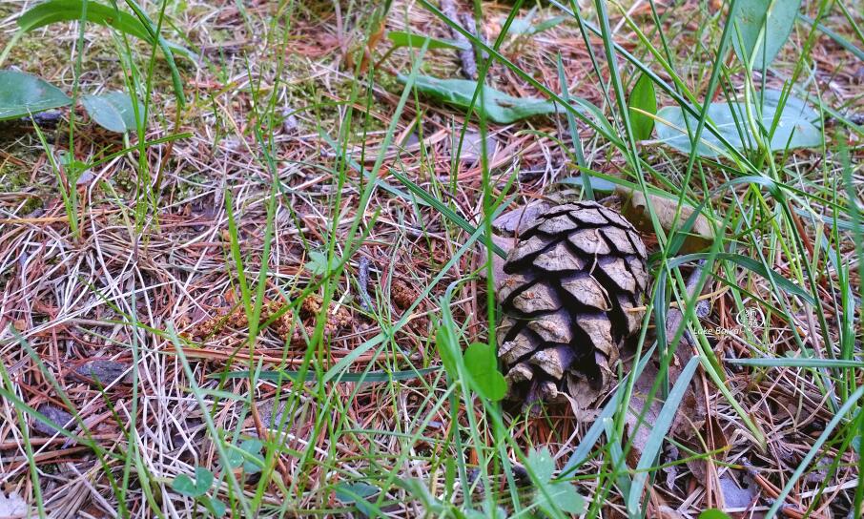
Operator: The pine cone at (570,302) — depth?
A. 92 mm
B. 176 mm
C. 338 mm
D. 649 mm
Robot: B. 176 mm
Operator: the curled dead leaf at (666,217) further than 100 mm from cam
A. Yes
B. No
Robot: A. Yes
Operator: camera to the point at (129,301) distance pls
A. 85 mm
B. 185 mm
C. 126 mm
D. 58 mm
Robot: B. 185 mm
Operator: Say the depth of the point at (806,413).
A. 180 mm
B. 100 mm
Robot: A. 180 mm
